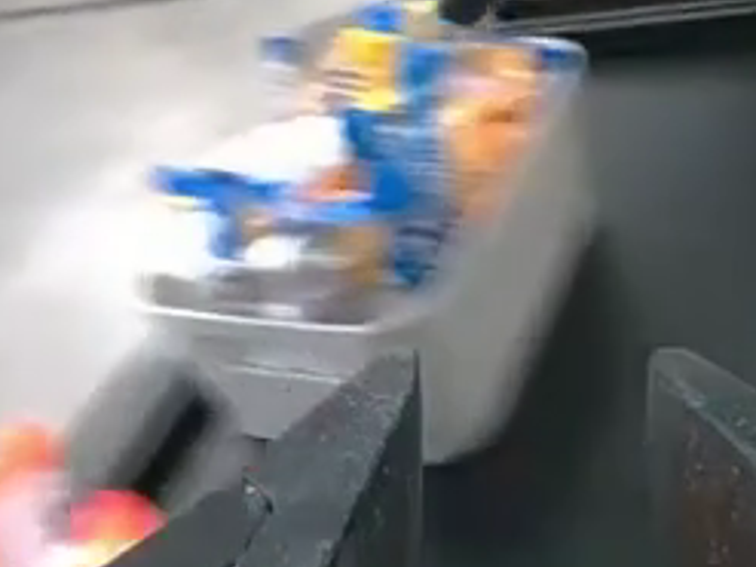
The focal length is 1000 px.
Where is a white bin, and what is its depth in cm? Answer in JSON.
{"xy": [270, 363], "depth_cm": 36.8}
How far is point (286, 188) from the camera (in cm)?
35.2
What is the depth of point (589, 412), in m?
0.381
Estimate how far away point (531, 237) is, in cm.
41.3
